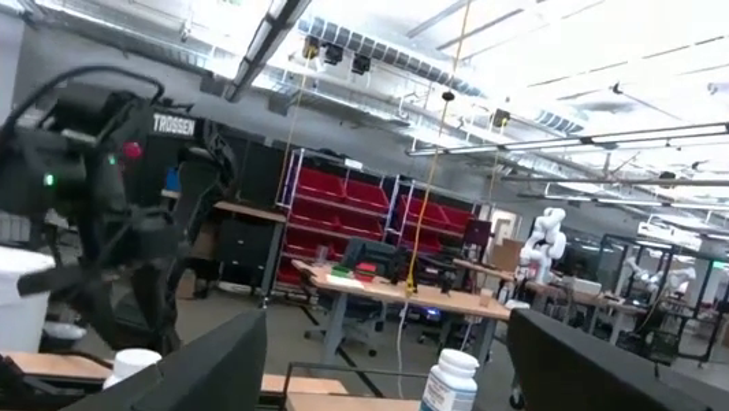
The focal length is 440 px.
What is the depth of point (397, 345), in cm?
401.0
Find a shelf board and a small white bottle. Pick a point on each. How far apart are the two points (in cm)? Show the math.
Shelf board: pixel (297, 197), depth: about 435.5 cm
Small white bottle: pixel (449, 391), depth: about 45.4 cm
Offset across the image: about 85.5 cm
Depth offset = 435.5 - 45.4 = 390.1 cm
Straight-line distance = sqrt(offset across the image^2 + depth offset^2) = sqrt(85.5^2 + 390.1^2) = 399.4 cm
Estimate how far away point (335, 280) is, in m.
2.629
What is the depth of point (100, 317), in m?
0.465
